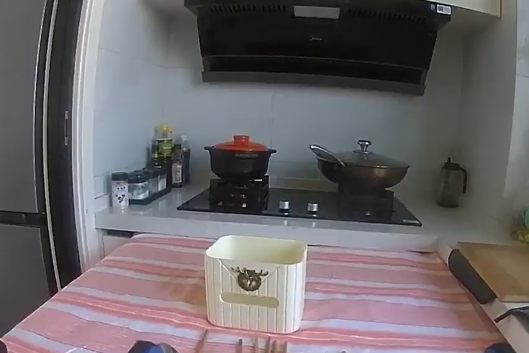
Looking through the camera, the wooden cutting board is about 0.74 m away.
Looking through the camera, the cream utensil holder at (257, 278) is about 0.60 m away.
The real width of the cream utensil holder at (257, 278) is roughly 0.16 m.
